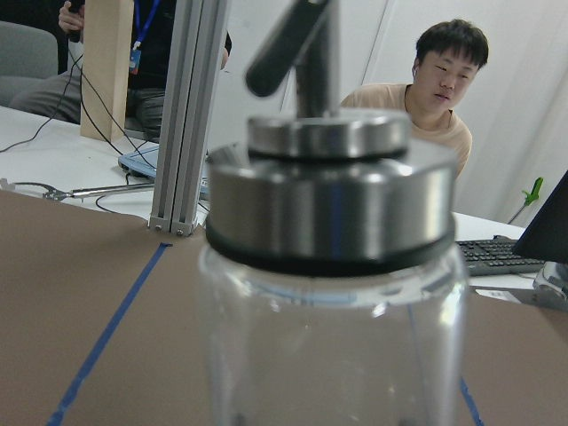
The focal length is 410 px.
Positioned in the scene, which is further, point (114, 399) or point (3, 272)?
point (3, 272)

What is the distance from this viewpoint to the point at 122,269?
1.770ft

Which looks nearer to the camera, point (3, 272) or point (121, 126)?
point (3, 272)

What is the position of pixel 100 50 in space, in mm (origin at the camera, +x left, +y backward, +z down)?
(507, -1127, -444)

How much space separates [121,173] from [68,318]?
0.710m

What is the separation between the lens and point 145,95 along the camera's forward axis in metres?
1.506

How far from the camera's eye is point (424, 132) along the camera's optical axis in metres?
1.281

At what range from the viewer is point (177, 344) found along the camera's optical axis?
437 millimetres

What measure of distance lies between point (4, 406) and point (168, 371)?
0.443ft

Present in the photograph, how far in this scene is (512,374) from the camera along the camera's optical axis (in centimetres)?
48.9

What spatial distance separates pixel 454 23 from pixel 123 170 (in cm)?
96.0

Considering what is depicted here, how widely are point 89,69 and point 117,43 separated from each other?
0.363 feet

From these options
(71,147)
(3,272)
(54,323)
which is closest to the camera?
(54,323)

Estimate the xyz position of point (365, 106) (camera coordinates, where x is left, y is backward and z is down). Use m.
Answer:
(-0.258, -1.322, -0.340)

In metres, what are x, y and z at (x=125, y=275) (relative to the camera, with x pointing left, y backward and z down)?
(0.205, -0.529, 0.082)

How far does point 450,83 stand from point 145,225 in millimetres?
884

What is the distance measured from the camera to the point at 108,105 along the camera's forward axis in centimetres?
118.9

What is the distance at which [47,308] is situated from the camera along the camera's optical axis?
0.450 m

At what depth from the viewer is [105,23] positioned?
1.100 metres

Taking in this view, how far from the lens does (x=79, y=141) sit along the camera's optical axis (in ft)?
4.097

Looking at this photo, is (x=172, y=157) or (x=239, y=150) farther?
(x=172, y=157)

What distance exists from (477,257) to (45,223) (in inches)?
34.87

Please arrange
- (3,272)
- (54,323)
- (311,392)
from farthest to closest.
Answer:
(3,272) → (54,323) → (311,392)
